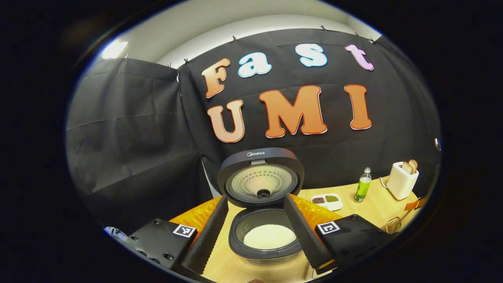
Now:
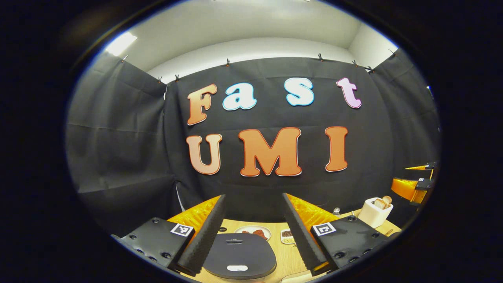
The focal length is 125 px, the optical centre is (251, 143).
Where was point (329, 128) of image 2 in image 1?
[348, 86]
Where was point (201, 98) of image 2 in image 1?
[216, 72]
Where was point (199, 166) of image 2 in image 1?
[223, 135]
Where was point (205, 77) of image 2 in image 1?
[215, 54]
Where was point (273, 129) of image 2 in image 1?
[293, 88]
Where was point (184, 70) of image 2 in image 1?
[192, 54]
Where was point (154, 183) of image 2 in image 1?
[180, 160]
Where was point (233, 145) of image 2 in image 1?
[255, 108]
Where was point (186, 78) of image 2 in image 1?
[196, 59]
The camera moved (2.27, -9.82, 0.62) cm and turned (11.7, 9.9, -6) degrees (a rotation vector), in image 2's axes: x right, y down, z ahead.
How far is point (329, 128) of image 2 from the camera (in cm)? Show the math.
In image 1: (348, 86)
Lens distortion: too large to triangulate
Estimated depth: about 62.8 cm
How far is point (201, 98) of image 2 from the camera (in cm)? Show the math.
In image 1: (216, 72)
Lens distortion: too large to triangulate
Estimated depth: about 87.5 cm
